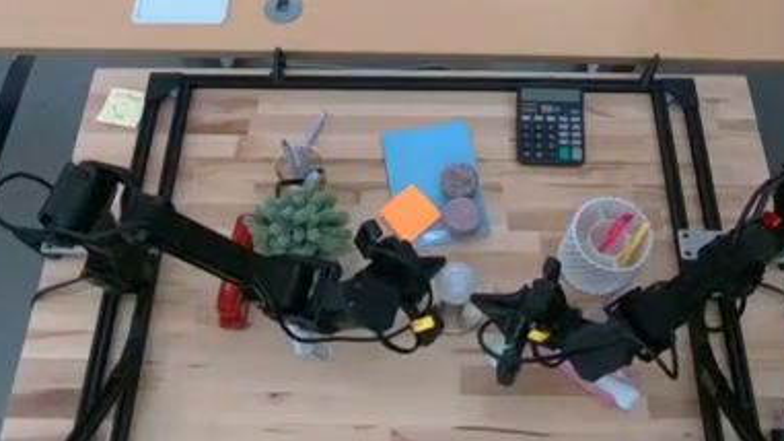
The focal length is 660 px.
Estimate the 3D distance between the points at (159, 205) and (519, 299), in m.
0.468
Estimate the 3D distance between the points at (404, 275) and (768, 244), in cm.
40.4
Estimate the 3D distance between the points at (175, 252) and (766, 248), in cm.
61.9
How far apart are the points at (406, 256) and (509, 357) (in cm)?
18.1
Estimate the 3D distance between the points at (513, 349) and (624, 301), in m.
0.152
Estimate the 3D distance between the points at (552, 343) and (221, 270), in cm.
42.2
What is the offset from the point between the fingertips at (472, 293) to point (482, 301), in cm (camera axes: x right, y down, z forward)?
1.2, 0.8, -1.9
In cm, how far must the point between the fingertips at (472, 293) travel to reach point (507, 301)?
5.1
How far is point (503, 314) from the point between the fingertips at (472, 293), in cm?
6.1
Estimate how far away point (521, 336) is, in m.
0.861
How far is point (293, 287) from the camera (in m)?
0.776
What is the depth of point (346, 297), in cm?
73.0
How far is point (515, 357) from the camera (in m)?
0.824
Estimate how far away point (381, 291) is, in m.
0.752
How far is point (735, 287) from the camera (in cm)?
88.6
